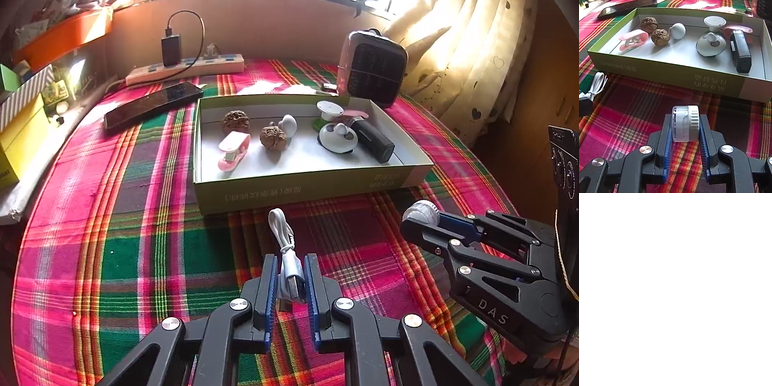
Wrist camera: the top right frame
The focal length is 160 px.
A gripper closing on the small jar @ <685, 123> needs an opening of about 0.019m.
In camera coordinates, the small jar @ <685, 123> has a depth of 0.102m.
